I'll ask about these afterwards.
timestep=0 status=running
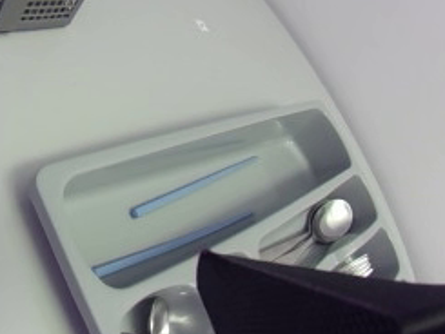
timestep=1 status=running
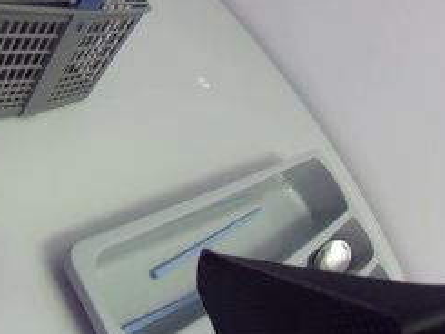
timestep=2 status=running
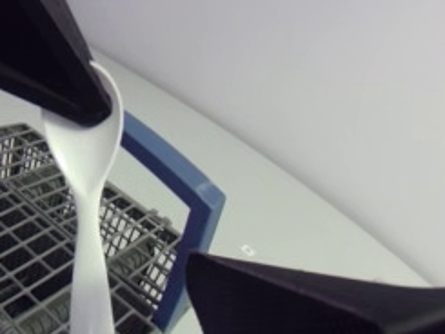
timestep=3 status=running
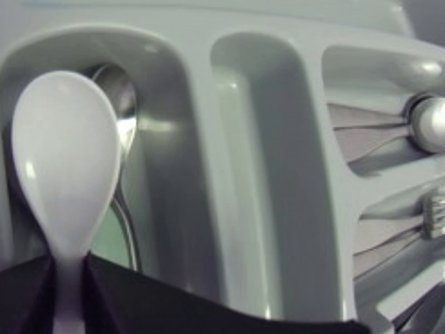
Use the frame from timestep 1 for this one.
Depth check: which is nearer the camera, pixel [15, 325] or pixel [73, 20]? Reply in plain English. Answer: The nearer one is pixel [15, 325].
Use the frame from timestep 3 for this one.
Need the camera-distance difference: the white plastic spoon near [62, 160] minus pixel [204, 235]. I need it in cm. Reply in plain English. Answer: About -2.9 centimeters.
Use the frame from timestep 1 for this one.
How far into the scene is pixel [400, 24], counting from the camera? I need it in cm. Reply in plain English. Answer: Around 63.1 centimeters.
